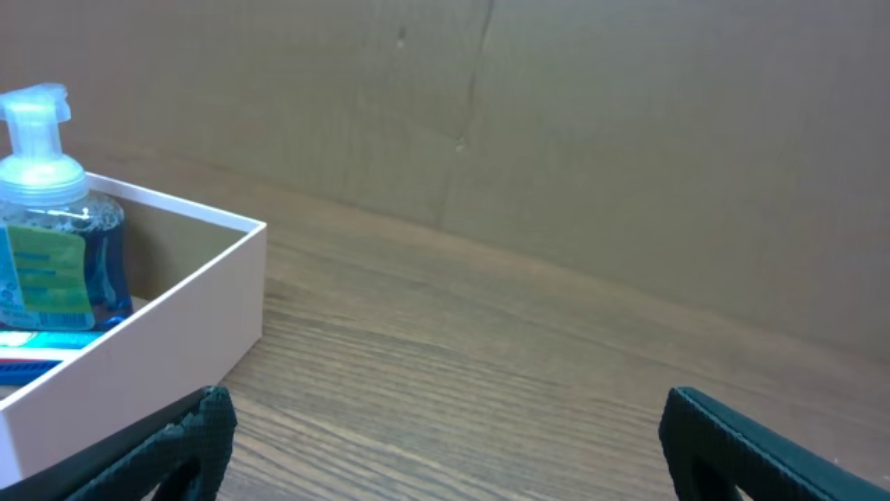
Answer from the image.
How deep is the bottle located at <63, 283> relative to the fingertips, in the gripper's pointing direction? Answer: about 182 millimeters
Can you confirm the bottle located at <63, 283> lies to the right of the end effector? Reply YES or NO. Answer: NO
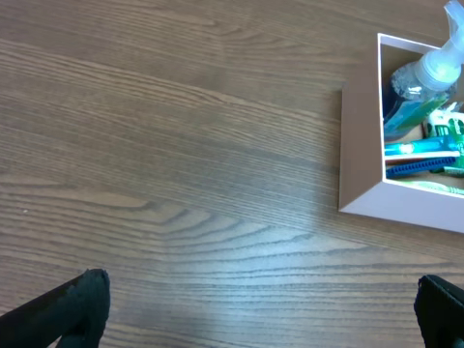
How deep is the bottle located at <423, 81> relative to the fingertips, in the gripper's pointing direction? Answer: about 264 millimeters
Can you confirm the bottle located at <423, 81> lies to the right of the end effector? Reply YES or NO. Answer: YES
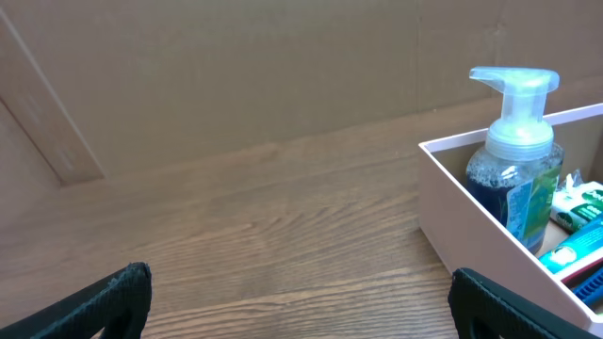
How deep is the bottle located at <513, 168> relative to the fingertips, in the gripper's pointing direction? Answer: about 133 millimeters
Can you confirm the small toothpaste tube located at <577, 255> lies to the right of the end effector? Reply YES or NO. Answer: YES
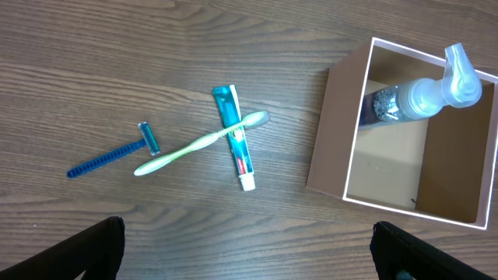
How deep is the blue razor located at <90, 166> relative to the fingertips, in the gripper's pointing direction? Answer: about 197 millimeters
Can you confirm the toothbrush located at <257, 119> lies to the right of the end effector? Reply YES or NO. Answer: YES
